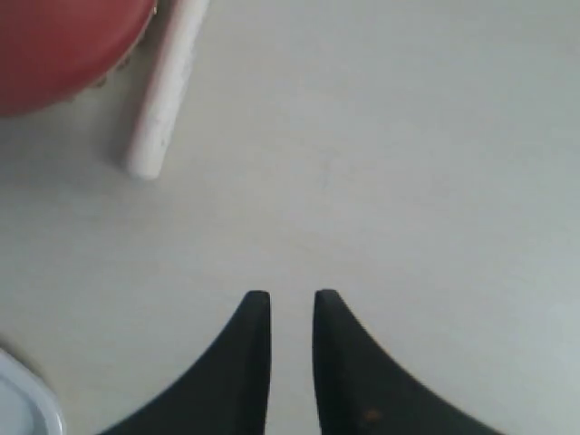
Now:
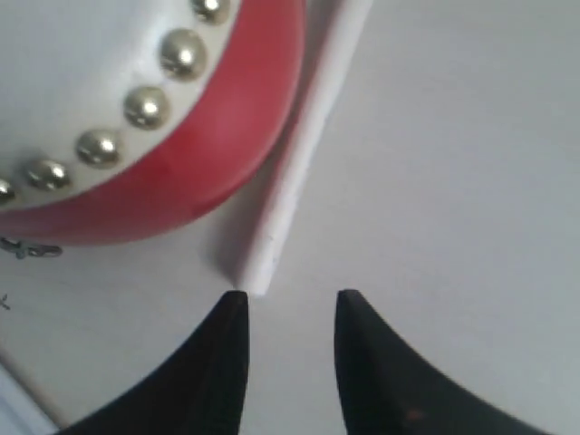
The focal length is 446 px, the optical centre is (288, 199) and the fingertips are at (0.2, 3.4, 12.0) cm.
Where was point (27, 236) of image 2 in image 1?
out of view
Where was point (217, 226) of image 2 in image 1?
[104, 109]
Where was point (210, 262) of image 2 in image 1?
[98, 149]
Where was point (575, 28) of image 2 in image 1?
out of view
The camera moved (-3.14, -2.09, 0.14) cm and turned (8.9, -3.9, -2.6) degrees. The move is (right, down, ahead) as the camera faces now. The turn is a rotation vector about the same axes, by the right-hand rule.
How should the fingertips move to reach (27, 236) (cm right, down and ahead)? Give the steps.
Match in image 1: out of view, so can't triangulate
Estimated depth ≈ 11.0 cm
Right of the camera = (x − centre x) × depth / focal length = (27 − 288) × 11.0 / 446 = -6.4 cm
Down from the camera = (y − centre y) × depth / focal length = (236 − 199) × 11.0 / 446 = 0.9 cm
From the fingertips = (right, down, depth) − fingertips = (-6.4, 0.9, 11.0) − (0.2, 3.4, 12.0) = (-6.6, -2.5, -1.0) cm
Between the fingers? no
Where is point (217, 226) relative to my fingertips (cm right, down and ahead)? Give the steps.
Match in image 1: (104, 109)
Lens distortion: small
Without the rotation = (104, 109) rotated by (-8.9, 3.9, 2.6) degrees = (144, 174)
Shift in x = 144 − 217 = -73 px
Pixels from centre = 144 − 288 = -144 px
Depth = (focal length × move right − pixels from centre × move ahead) / shift = (446 × (-3.14) − (-144) × 0.14) / (-73) = (-1400.44 − (-20.16)) / (-73) = -1380.28 / (-73) = 18.9 cm
Right of the camera = (x − centre x) × depth / focal length = (217 − 288) × 18.9 / 446 = -3.0 cm
Down from the camera = (y − centre y) × depth / focal length = (226 − 199) × 18.9 / 446 = 1.1 cm
From the fingertips = (right, down, depth) − fingertips = (-3.0, 1.1, 18.9) − (0.2, 3.4, 12.0) = (-3.2, -2.3, 6.9) cm
Between the fingers? no
